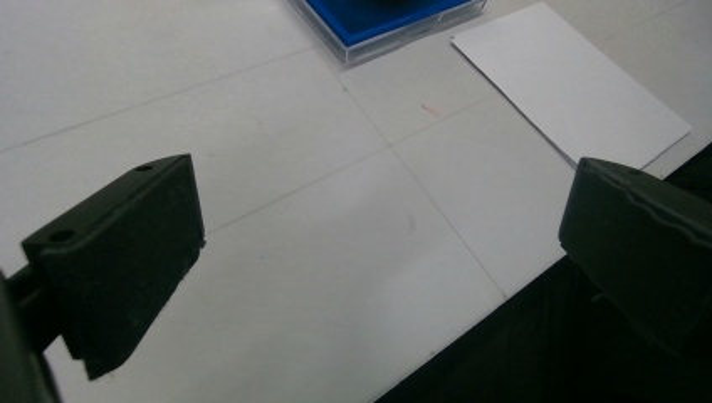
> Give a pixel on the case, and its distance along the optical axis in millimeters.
(395, 17), 251 mm
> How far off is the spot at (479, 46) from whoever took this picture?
About 269 mm.
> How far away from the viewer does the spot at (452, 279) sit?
About 188 mm.
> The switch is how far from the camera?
Not in frame.
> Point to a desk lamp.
Desk lamp not found.
